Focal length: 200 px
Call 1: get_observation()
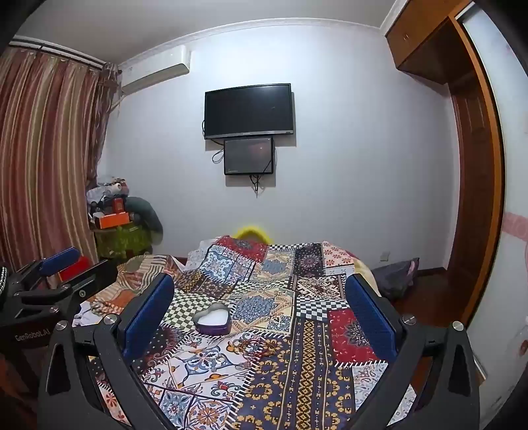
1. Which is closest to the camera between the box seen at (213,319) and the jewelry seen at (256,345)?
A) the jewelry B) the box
A
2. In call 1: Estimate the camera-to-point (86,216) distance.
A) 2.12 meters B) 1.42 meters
B
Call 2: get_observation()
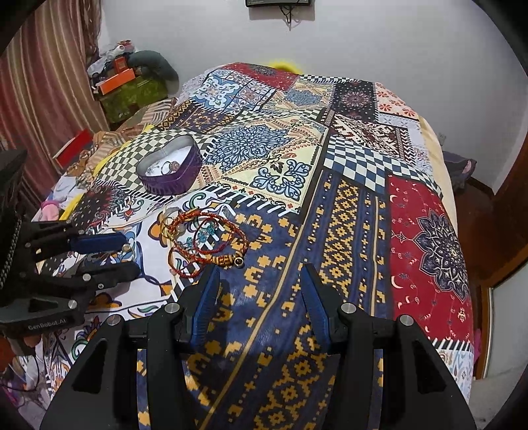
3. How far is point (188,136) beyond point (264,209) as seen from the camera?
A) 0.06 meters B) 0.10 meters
B
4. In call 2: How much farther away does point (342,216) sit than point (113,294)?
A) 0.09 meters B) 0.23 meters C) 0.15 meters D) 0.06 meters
D
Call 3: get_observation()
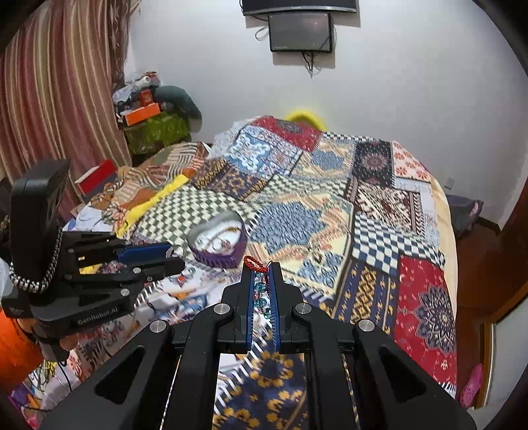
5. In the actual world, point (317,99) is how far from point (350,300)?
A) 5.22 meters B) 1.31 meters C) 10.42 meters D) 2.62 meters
B
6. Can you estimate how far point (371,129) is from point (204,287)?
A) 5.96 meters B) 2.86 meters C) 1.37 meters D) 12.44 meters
C
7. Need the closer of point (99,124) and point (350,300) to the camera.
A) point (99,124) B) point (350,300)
B
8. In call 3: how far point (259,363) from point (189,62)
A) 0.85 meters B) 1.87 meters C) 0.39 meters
B
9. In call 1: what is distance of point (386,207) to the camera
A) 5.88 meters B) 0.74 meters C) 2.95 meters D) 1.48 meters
D
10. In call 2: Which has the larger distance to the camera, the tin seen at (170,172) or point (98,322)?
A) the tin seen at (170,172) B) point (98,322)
A
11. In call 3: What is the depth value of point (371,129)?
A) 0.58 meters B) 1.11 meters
B
